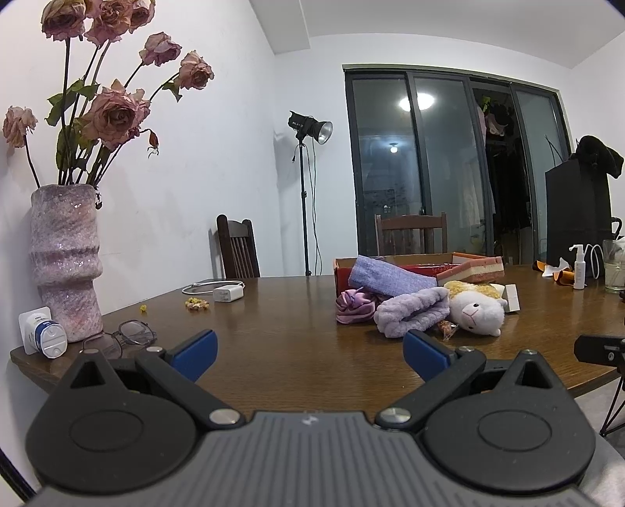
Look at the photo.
Determine whether pixel (304, 255) is located at a distance greater than 300 cm from the camera.
Answer:
no
What's nearer the camera in this picture, pixel (385, 175) or pixel (79, 282)?
Answer:
Pixel (79, 282) is nearer.
depth of pixel (331, 104) relative to pixel (254, 301), how much more
Answer:
Pixel (331, 104) sits 153 cm further back.
What distance separates pixel (338, 158) from the camera?
Answer:
Around 218 cm.
Find the distance between pixel (348, 298) and the camera.
Answer:
About 42 cm from the camera.
